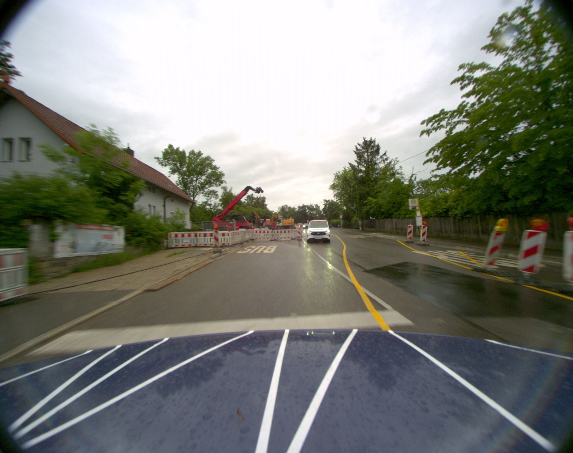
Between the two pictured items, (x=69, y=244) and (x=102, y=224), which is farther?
(x=102, y=224)

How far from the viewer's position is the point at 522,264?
16.2 feet

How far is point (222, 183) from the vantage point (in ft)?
143

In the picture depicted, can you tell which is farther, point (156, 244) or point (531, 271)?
point (156, 244)

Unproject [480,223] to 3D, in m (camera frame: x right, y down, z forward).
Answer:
(11.69, -0.31, 12.22)

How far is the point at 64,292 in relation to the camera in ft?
17.0

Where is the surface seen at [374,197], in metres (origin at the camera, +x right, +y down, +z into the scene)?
(11.68, -4.21, 27.02)

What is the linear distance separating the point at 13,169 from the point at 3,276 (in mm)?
10487

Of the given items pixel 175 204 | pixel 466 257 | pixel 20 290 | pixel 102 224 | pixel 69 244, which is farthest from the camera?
pixel 175 204

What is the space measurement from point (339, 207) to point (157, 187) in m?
52.5

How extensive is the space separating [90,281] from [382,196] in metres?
24.7

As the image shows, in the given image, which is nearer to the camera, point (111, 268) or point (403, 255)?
point (111, 268)

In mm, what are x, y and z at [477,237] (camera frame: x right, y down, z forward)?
(11741, 559, 12416)

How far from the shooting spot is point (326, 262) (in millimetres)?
9357

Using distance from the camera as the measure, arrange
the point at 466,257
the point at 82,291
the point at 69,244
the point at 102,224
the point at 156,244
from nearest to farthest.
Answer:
the point at 82,291
the point at 69,244
the point at 102,224
the point at 466,257
the point at 156,244

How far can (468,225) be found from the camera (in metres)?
13.0

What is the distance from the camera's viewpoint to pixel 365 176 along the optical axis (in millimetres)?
29521

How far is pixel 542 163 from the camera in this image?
24.8ft

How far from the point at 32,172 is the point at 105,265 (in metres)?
7.21

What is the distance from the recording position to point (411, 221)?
19.1m

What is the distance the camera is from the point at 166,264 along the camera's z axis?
873 centimetres

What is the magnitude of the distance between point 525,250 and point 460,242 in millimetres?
9575

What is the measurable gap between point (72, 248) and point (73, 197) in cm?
171
